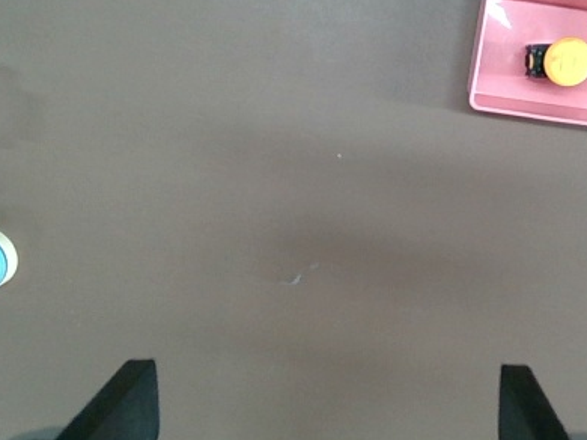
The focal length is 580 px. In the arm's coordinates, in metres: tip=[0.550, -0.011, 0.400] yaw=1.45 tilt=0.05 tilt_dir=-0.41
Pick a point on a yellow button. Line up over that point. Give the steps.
Yellow button: at (568, 62)
Spot straight below the gripper: (363, 158)
Offset right in the picture ≈ 0.167 m
Offset up in the picture ≈ 0.088 m
Picture right, in the arm's axes = (cos(yaw), sin(yaw)) = (cos(1.45), sin(1.45)) = (0.121, 0.993)
Picture up, in the arm's axes = (-sin(yaw), cos(yaw)) = (-0.993, 0.121)
Move = offset right × picture right + offset up × picture up = 0.167 × (0.121, 0.993) + 0.088 × (-0.993, 0.121) = (-0.067, 0.176) m
New position = tip + move = (0.550, -0.011) + (-0.067, 0.176) = (0.483, 0.165) m
Length of the move = √((-0.067)² + 0.176²) = 0.188 m
Lined up already (within 0.02 m)? 0.188 ≥ 0.02, so no
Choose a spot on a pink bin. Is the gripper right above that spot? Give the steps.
Pink bin: at (524, 9)
Spot straight below the gripper: (363, 158)
Offset right in the picture ≈ 0.151 m
Offset up in the picture ≈ 0.137 m
Picture right, in the arm's axes = (cos(yaw), sin(yaw)) = (cos(1.45), sin(1.45)) = (0.121, 0.993)
Picture up, in the arm's axes = (-sin(yaw), cos(yaw)) = (-0.993, 0.121)
Move = offset right × picture right + offset up × picture up = 0.151 × (0.121, 0.993) + 0.137 × (-0.993, 0.121) = (-0.118, 0.167) m
New position = tip + move = (0.550, -0.011) + (-0.118, 0.167) = (0.432, 0.156) m
Length of the move = √((-0.118)² + 0.167²) = 0.204 m
Lined up (within 0.02 m)? 0.204 ≥ 0.02, so no
